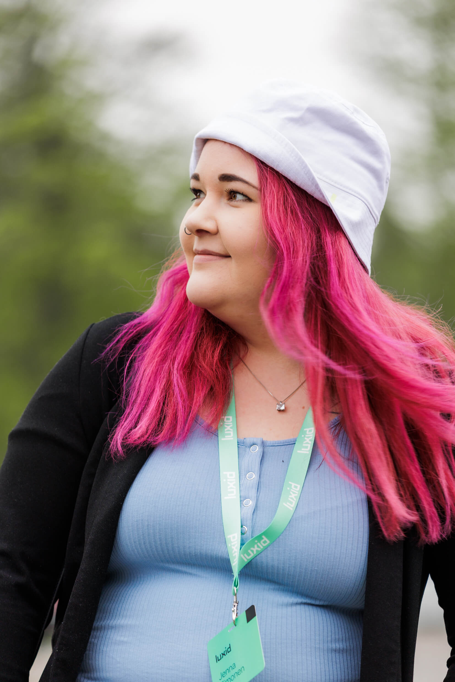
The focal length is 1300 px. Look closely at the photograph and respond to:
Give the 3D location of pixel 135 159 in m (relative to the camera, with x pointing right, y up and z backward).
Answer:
(-0.82, 1.63, -11.69)

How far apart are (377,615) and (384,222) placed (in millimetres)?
9771

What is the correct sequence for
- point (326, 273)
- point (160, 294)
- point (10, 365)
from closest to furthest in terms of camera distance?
point (326, 273), point (160, 294), point (10, 365)

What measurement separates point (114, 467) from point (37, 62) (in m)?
9.18

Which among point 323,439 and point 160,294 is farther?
point 160,294

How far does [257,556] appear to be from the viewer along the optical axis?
3.23 m

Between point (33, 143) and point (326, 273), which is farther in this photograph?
point (33, 143)

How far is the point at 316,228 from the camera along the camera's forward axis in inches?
148

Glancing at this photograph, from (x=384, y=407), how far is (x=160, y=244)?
8452mm

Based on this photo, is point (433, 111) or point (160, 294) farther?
point (433, 111)

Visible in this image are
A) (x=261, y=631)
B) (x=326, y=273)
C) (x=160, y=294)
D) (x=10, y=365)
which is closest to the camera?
(x=261, y=631)

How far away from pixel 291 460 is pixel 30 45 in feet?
30.5

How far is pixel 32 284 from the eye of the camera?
11.5 m

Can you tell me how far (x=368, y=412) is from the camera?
142 inches

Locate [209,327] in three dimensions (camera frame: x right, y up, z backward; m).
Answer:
(-0.06, 0.04, -4.15)

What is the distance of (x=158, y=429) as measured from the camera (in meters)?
3.63

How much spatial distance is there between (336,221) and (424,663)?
6.64 metres

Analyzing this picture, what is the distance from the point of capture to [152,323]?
14.0 ft

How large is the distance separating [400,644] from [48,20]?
9825 millimetres

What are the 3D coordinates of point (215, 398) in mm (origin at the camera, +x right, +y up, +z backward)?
(-35, -168, -3799)

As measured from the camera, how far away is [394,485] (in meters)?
3.47

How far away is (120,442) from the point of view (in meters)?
3.51

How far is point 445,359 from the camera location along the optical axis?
4.00 meters
